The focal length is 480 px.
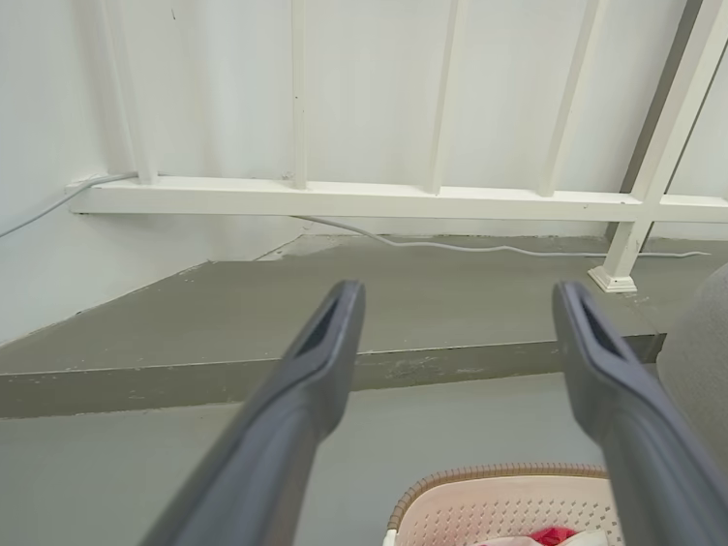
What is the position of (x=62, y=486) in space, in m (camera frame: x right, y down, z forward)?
(-0.339, 0.242, 0.581)

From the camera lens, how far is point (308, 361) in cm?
8.2

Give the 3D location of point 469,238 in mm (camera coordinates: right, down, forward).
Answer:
(222, -73, 982)

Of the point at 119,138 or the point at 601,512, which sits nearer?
the point at 601,512

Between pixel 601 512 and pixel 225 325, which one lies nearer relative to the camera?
pixel 601 512

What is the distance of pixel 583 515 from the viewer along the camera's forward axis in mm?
475

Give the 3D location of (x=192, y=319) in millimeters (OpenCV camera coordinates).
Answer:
(-241, 67, 721)

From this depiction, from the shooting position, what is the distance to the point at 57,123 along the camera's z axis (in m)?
0.588

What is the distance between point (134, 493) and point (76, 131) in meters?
0.428

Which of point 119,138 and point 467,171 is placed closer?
point 119,138

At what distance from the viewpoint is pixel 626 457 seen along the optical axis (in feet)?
0.210

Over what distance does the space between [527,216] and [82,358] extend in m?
0.648

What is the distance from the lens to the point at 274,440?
0.232 feet

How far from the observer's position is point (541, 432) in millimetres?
654

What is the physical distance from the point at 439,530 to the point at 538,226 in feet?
2.336

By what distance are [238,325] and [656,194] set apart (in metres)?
0.713

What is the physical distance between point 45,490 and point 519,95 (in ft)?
3.113

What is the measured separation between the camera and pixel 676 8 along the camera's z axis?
32.84 inches

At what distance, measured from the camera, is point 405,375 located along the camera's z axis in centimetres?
70.7

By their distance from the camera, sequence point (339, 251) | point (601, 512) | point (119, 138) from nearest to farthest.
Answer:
point (601, 512)
point (119, 138)
point (339, 251)

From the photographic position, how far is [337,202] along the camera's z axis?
0.685 metres

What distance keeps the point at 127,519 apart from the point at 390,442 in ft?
1.005

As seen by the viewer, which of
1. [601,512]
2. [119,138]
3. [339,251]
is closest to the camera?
[601,512]
